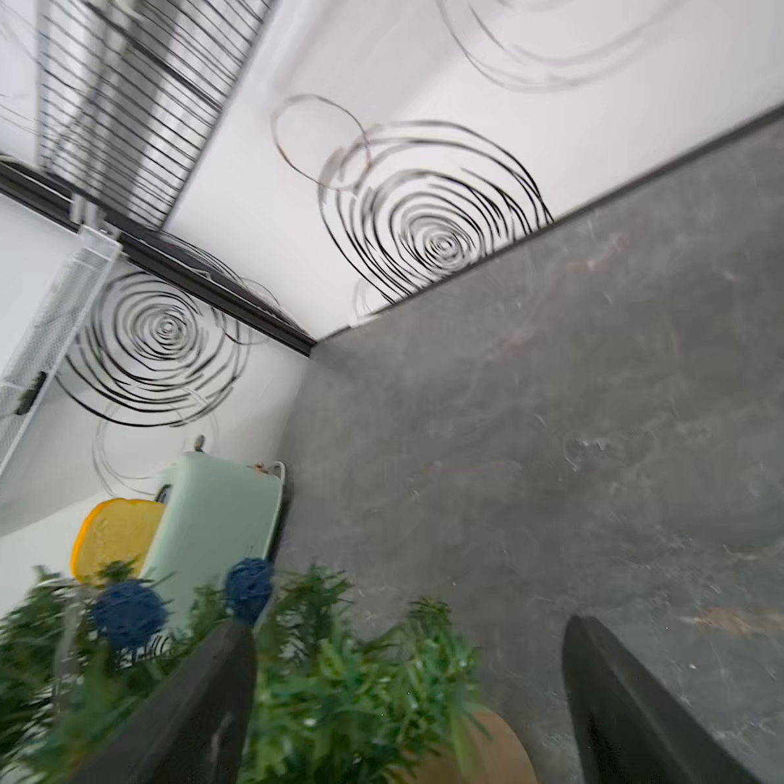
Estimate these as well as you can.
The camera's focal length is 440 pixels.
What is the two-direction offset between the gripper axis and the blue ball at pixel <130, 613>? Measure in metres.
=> Shift 0.127 m left and 0.085 m down.
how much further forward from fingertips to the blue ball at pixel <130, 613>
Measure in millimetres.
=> Around 72 mm forward.
